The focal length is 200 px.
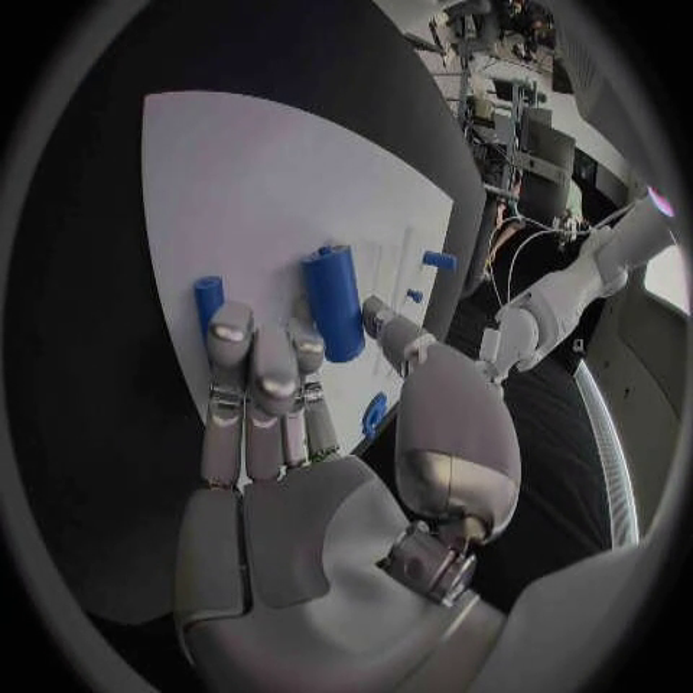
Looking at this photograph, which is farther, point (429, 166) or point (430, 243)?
point (430, 243)

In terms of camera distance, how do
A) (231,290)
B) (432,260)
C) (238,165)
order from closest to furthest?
1. (238,165)
2. (231,290)
3. (432,260)

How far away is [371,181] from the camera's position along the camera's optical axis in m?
0.14

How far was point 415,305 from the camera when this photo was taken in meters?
0.29

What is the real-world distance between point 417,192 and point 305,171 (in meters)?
0.15

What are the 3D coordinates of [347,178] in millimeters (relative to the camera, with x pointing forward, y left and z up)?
(122, -4, 98)

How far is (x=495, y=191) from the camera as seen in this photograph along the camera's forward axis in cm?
77.6

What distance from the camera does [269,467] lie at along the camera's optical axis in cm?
7.9

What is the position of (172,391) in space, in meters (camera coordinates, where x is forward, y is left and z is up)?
(0.097, 0.111, -0.025)

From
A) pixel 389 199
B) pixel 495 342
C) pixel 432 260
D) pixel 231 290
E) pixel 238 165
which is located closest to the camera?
pixel 238 165

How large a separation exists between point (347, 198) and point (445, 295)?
1.361ft

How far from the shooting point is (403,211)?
180mm

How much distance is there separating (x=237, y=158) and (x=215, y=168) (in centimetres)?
1.2

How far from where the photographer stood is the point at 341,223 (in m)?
0.14

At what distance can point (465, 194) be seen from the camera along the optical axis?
0.32 metres

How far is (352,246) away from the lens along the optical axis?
153 mm

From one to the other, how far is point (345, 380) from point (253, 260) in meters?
0.16

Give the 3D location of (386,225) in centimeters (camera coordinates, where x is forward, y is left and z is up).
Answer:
(17.1, -4.3, 9.2)

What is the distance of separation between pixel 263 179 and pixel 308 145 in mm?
34

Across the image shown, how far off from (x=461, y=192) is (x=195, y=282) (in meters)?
0.43

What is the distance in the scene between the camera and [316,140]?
0.313 feet

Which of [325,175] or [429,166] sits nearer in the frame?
[325,175]

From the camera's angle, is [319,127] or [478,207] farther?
[478,207]
